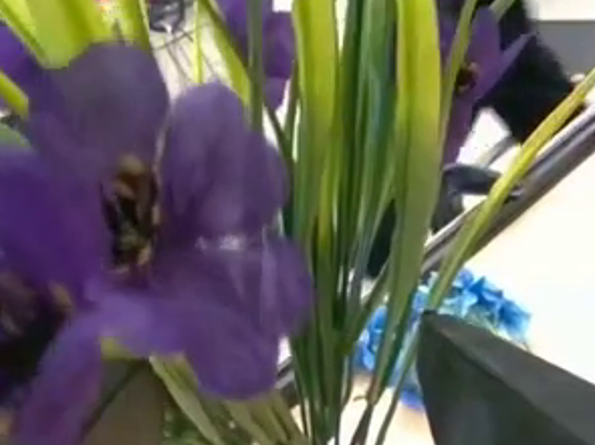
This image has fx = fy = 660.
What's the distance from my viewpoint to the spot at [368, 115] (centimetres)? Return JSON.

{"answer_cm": 11.0}

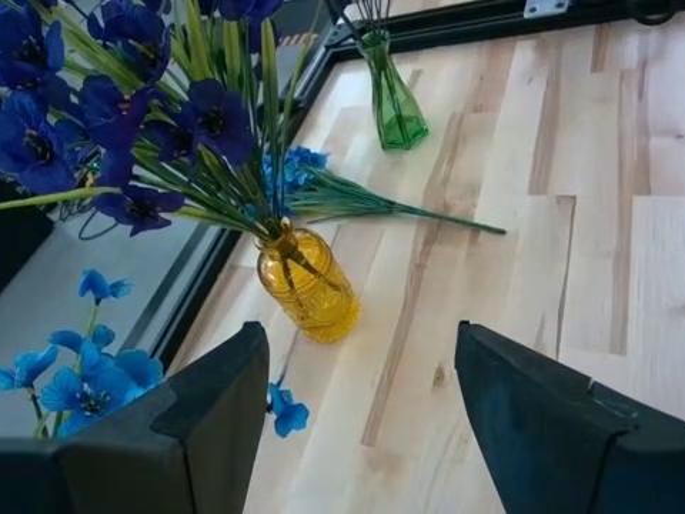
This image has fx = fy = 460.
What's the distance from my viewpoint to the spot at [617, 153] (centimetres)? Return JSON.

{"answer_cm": 44.7}

